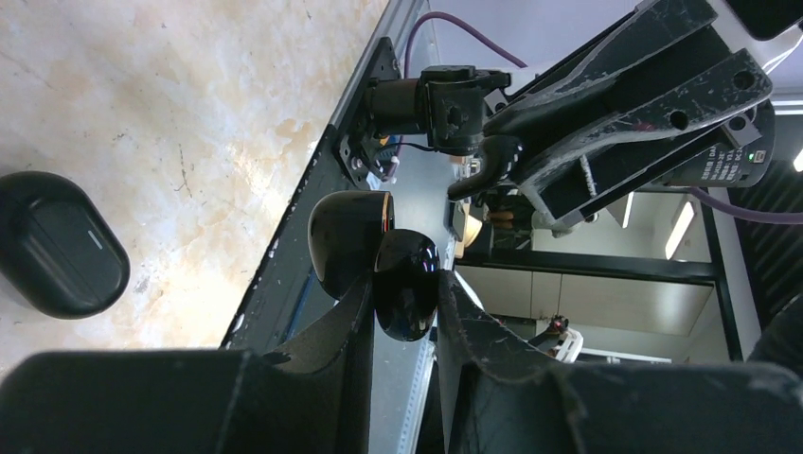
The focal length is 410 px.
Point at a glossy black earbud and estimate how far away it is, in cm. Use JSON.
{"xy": [408, 260], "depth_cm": 12.9}
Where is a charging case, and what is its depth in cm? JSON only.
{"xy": [65, 267], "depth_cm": 16.3}
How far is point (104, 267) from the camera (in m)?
0.177
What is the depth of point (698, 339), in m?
3.918
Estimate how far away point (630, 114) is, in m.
0.151
